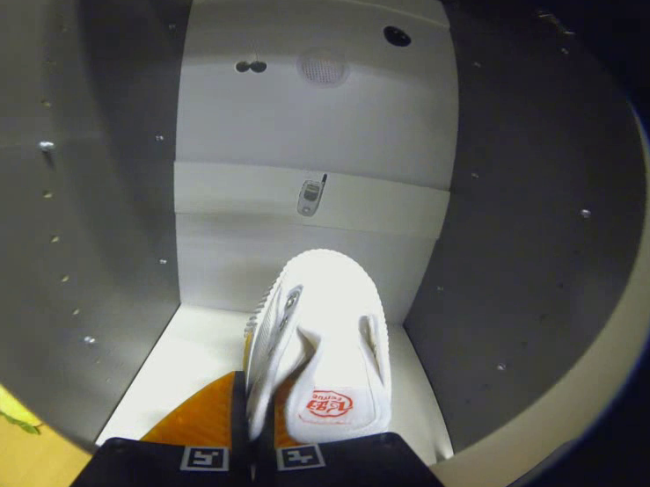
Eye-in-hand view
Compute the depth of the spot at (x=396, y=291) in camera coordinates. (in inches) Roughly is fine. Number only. 16
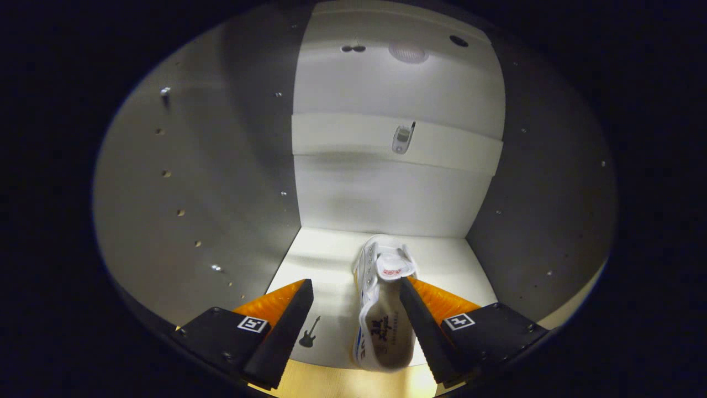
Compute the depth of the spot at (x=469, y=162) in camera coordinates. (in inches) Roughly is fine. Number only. 10
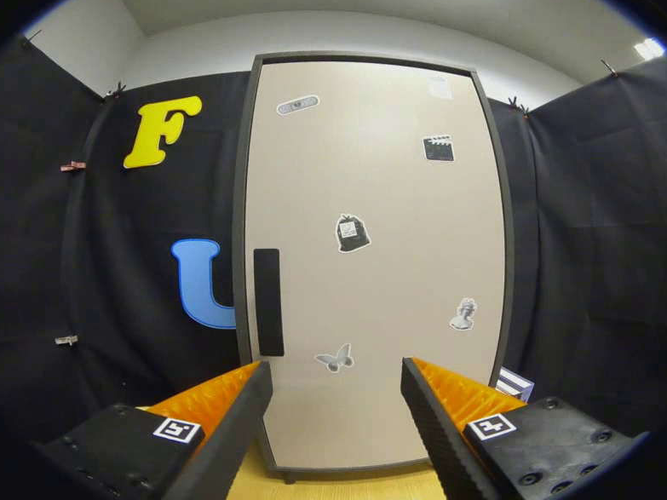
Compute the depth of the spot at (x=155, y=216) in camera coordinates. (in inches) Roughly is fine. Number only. 29
